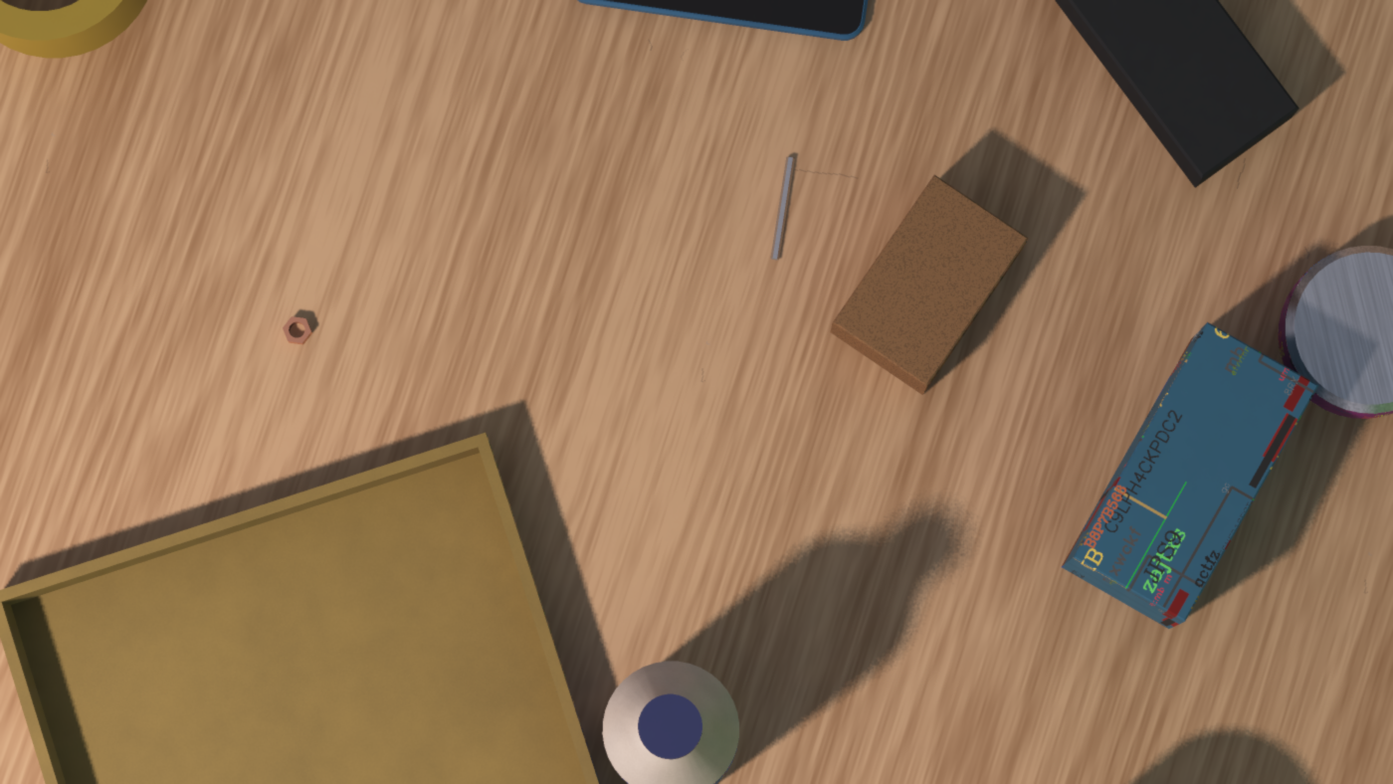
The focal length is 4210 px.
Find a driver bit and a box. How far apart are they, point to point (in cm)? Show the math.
Driver bit: at (782, 208), depth ≈ 214.8 cm
Box: at (1189, 477), depth ≈ 206.3 cm
Offset across the image ≈ 24.0 cm
Depth offset = 214.8 − 206.3 = 8.5 cm
Distance = √(offset across the image² + depth offset²) = √(24.0² + 8.5²) = 25.5 cm
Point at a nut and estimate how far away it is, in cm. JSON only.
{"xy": [291, 323], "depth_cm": 214.0}
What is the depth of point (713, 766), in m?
1.992
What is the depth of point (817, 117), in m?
2.157
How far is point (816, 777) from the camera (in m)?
2.121
